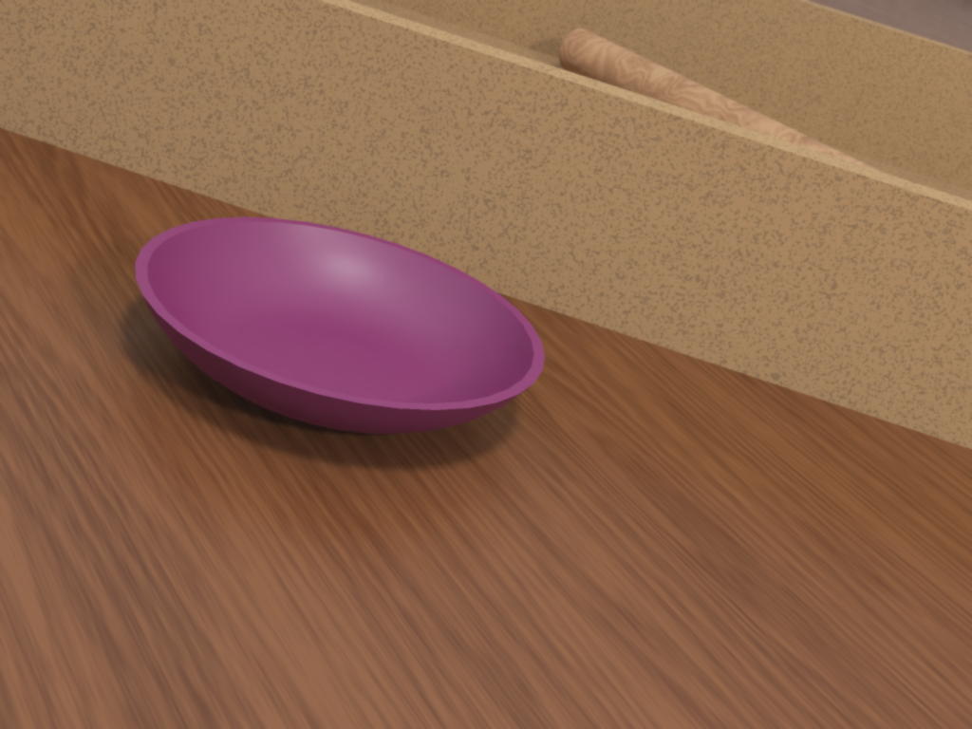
Of the point at 856,613 and the point at 141,104, the one with the larger depth is the point at 141,104.
Between the point at 192,497 and the bowl at 337,325, the greater distance from the camera belongs to the bowl at 337,325.
The actual distance between the bowl at 337,325 and the point at 192,497 is close to 4.1 inches.
In this image, the depth of the point at 766,177 is roughly 17.2 inches.
Along the camera's viewing axis, the point at 869,7 is 60.6 inches out.
In the real scene, the point at 766,177 and the point at 856,613 are separated by 6.0 inches, point to point.
